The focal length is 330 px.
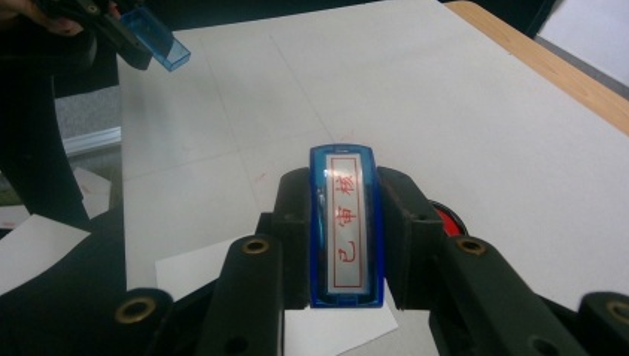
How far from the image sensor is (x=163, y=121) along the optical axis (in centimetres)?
34.0

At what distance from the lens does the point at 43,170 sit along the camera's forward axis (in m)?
0.40

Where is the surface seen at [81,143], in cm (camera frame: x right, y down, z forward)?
(-87.4, -12.9, 120.4)

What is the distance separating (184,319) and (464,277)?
0.06 m

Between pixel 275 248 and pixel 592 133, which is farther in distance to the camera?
pixel 592 133

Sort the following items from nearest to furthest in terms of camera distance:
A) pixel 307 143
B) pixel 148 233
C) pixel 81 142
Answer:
pixel 148 233
pixel 307 143
pixel 81 142

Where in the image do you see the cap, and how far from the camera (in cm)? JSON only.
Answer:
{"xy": [155, 37], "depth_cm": 25.3}

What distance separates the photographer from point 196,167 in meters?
0.30

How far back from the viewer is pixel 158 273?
0.24 meters

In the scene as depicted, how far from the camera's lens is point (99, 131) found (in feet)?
4.08

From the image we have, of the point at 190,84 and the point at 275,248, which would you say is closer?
the point at 275,248

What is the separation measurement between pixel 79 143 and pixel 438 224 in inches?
57.37

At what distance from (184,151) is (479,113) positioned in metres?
0.32

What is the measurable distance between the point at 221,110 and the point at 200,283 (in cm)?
19.1

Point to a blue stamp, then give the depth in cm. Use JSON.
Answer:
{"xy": [346, 224], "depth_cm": 8.5}

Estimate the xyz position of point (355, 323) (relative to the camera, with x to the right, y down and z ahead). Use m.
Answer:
(0.028, 0.100, 0.221)

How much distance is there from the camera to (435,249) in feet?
0.24

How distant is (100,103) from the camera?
1.34m

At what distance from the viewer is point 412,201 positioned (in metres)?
0.08
